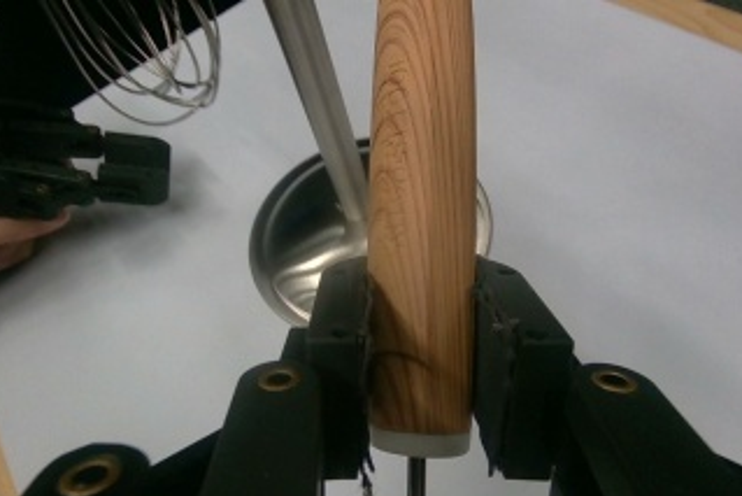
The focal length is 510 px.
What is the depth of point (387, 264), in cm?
9.6
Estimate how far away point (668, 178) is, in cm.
28.8
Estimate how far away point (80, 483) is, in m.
0.06
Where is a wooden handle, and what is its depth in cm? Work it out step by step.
Location: (424, 122)
Edge pixels: (371, 228), (475, 228)
Size in the image = 475 - 371 = 104 px
Actual size ≈ 2.0 cm
Distance = focal length · actual size / size in the image = 510 · 2.0 / 104 = 9.8 cm
